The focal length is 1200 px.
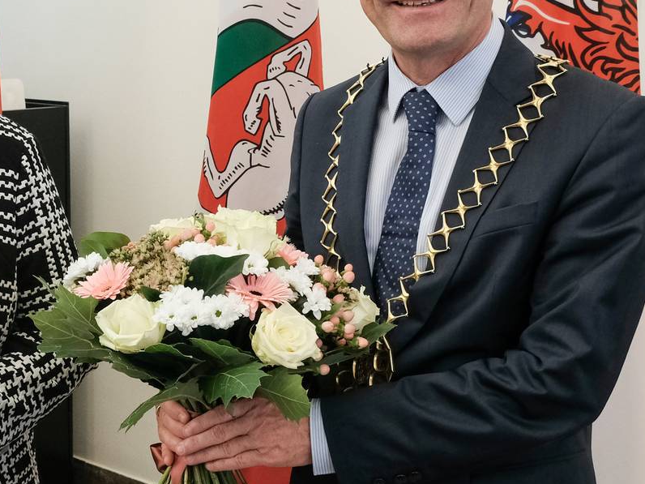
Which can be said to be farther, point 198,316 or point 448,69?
point 448,69

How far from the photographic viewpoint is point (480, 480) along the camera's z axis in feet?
4.72

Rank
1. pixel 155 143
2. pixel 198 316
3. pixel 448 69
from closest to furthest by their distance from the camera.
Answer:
pixel 198 316, pixel 448 69, pixel 155 143

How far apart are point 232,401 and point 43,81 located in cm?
293

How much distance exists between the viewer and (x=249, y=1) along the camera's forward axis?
2696mm

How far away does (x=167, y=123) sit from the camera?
3.73m

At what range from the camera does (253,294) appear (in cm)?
132

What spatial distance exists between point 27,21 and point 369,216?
2894 mm

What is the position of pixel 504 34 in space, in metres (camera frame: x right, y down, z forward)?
(0.22, -0.25, 1.52)

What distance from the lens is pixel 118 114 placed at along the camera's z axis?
12.6 ft

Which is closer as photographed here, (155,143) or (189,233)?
(189,233)

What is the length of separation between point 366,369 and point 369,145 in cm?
30

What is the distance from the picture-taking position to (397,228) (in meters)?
1.49

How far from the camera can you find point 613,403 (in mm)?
2429

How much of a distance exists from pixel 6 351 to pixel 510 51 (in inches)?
31.1

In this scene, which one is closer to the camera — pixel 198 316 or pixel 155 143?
pixel 198 316

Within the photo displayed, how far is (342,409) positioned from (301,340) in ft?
0.52

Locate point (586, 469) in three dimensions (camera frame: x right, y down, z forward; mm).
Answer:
(312, 274, 1508)

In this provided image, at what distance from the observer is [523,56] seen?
4.91 feet

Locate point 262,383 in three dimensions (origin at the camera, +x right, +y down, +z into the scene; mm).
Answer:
(-65, 152, 1299)

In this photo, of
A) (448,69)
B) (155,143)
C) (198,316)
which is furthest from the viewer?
(155,143)

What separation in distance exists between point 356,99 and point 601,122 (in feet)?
1.15

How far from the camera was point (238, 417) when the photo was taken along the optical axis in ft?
4.57
